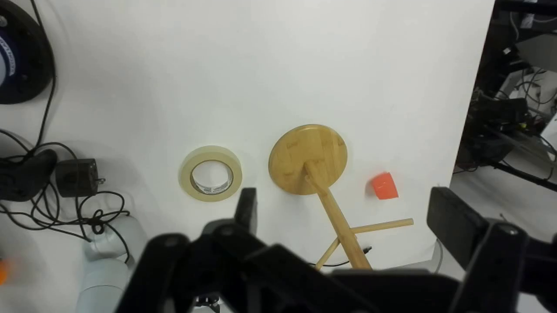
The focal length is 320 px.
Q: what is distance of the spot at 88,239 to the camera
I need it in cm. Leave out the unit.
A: 60.4
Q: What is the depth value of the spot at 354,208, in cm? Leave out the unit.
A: 75.1
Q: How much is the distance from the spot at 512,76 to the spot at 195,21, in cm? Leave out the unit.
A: 138.2
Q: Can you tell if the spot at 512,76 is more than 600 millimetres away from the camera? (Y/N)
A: Y.
